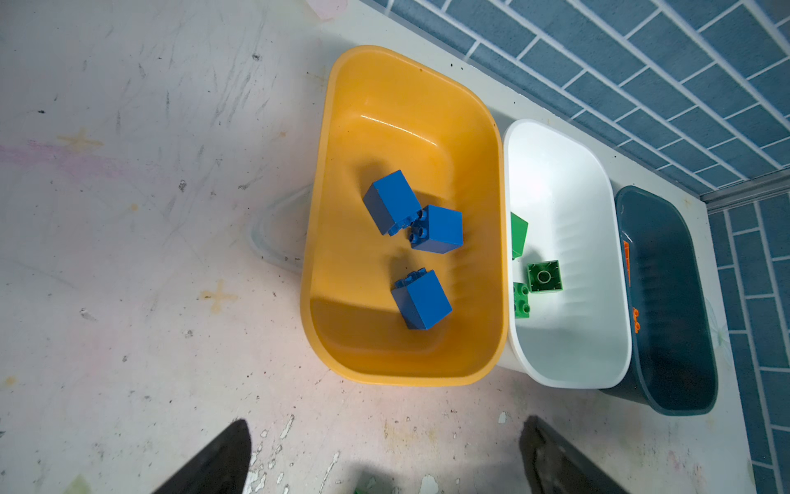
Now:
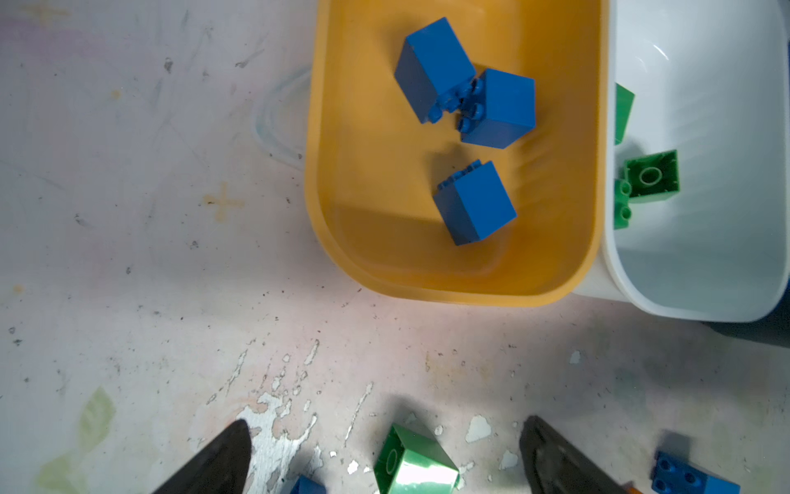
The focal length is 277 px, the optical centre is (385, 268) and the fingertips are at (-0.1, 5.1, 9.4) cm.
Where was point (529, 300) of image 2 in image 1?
[459, 380]
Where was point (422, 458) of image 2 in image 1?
out of view
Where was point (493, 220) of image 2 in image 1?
[435, 314]
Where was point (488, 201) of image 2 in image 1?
[431, 299]
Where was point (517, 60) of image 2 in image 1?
[450, 190]
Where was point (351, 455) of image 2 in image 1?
out of view
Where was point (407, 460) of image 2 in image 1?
out of view
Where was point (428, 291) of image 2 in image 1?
[386, 375]
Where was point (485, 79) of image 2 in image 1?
[428, 211]
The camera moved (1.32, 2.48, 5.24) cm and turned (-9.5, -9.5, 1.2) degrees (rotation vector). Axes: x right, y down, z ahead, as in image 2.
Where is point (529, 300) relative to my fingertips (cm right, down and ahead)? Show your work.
In image 1: (459, 380)
Lens distortion: small, but non-square pixels can throw off triangulation
Estimated depth ≈ 14.4 cm
Right of the camera = (x − centre x) × depth / focal length = (529 − 385) × 14.4 / 277 = 7.5 cm
Down from the camera = (y − centre y) × depth / focal length = (300 − 268) × 14.4 / 277 = 1.7 cm
From the fingertips = (right, down, depth) − fingertips = (7.5, 1.7, 14.4) − (-0.1, 5.1, 9.4) = (7.6, -3.4, 5.0) cm
Between the fingers? no
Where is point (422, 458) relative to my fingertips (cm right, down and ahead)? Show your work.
In image 1: out of view, so can't triangulate
Estimated depth ≈ 16.4 cm
Right of the camera ≈ 2.3 cm
Down from the camera ≈ 10.5 cm
From the fingertips = (right, down, depth) − fingertips = (2.3, 10.5, 16.4) − (-0.1, 5.1, 9.4) = (2.4, 5.4, 7.0) cm
Between the fingers? no
